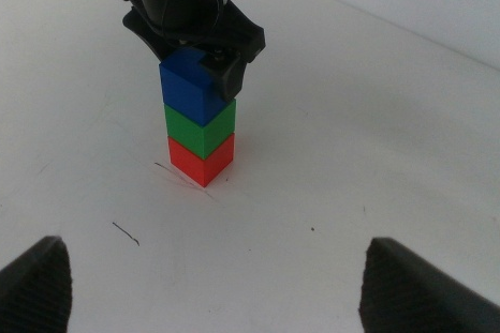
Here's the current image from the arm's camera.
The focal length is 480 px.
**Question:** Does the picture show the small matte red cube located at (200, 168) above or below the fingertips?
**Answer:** The small matte red cube located at (200, 168) appears above the fingertips in the picture.

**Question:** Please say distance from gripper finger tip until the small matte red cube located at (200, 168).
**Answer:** Distance from the claw tips to the small matte red cube located at (200, 168) is estimated at 0.38 meters.

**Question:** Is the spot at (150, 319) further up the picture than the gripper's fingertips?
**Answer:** No.

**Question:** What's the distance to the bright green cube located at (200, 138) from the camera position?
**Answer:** In this image, the depth of the bright green cube located at (200, 138) is roughly 0.45 meters.

